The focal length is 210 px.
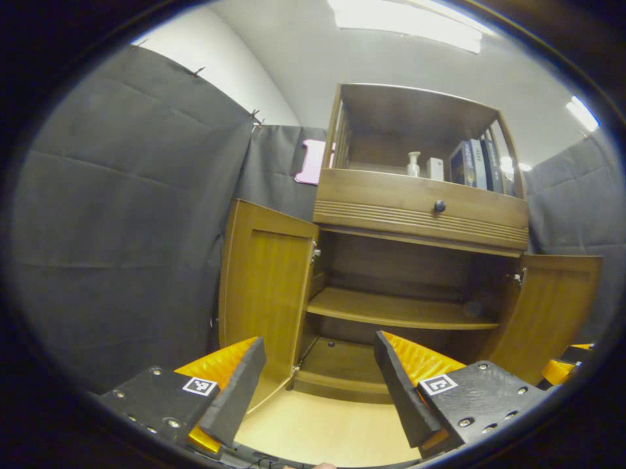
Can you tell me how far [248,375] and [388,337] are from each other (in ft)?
0.311

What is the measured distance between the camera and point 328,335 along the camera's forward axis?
2.227 feet

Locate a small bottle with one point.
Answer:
[413, 164]

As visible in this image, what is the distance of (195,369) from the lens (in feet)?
0.242

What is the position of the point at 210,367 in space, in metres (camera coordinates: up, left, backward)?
(-0.080, 0.055, -0.079)

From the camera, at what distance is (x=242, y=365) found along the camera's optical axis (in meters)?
0.089

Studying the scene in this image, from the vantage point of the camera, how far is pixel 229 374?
0.256ft

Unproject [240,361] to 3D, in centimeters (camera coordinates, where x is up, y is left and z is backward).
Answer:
(-8.2, 4.2, -9.4)

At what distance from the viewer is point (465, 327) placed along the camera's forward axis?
0.367 metres

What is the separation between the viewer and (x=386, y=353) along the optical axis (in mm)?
103

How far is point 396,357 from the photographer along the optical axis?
0.308ft

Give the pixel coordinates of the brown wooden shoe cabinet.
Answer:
[417,215]

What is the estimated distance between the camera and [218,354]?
0.094 metres
